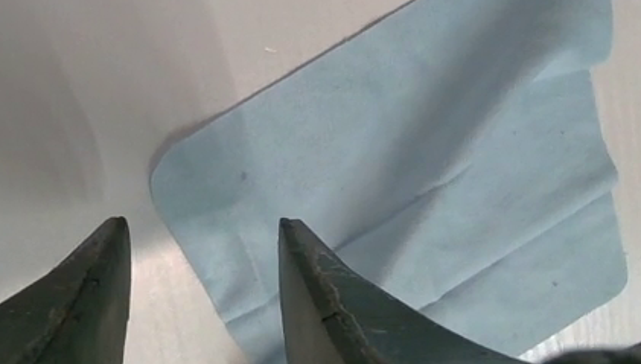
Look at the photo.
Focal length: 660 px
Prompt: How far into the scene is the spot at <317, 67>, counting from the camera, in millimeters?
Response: 166 mm.

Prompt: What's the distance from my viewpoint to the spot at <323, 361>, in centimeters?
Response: 8.9 cm.

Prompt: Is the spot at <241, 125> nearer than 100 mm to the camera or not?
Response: No.

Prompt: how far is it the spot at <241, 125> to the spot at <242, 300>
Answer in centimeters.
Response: 4.9 cm.

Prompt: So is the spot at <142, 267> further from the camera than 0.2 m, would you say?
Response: No.

